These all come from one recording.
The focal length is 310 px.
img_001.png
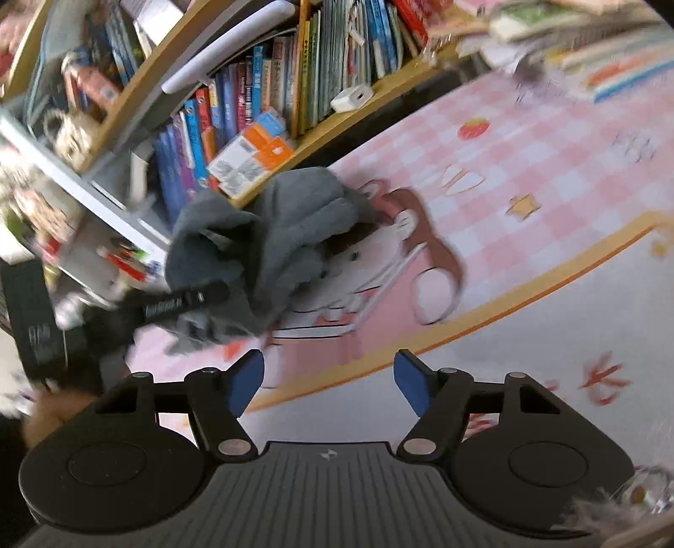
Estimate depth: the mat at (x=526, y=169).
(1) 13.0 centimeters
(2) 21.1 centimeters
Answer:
2
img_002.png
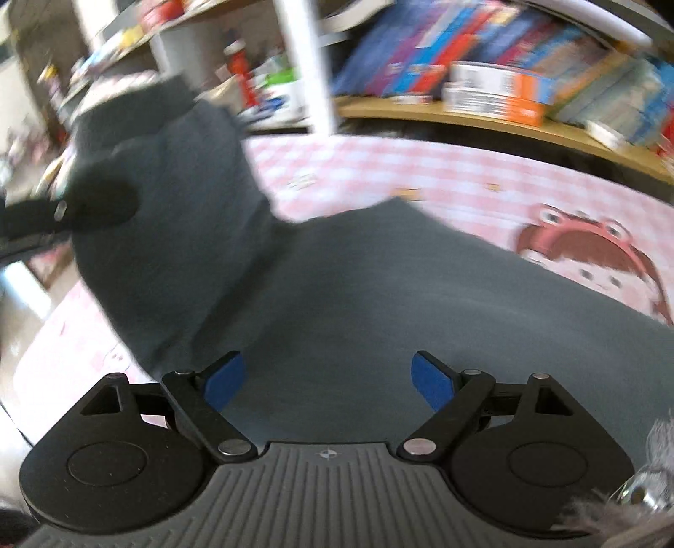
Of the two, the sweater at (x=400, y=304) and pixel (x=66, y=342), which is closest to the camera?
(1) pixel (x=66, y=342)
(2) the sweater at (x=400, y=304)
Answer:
2
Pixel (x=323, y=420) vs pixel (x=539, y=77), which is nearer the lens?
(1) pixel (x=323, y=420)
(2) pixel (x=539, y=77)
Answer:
1
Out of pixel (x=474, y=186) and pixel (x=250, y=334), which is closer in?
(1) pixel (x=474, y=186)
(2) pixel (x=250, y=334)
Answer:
2
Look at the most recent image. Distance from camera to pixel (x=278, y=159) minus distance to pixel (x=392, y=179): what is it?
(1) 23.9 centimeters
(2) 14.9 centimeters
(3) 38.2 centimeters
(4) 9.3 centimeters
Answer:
4
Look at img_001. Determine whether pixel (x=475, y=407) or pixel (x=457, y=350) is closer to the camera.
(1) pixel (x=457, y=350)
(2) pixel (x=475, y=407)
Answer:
2
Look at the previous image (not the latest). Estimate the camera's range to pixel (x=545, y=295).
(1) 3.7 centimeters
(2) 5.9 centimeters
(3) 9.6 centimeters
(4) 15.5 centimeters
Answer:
4
